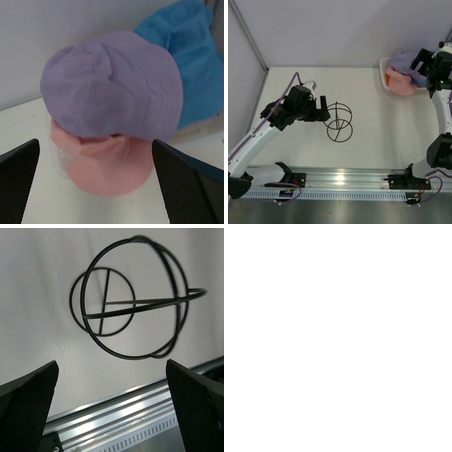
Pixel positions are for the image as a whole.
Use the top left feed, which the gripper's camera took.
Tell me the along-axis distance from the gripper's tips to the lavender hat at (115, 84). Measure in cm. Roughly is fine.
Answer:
Approx. 10 cm.
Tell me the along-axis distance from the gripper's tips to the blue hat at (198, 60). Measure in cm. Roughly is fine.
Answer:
Approx. 14 cm.
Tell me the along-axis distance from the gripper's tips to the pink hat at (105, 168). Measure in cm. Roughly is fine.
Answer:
Approx. 4 cm.
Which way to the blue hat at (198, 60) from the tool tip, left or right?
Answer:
Right.
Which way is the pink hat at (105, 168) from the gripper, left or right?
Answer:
Right.
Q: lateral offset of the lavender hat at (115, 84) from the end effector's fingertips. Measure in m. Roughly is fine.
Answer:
Right 0.02 m.
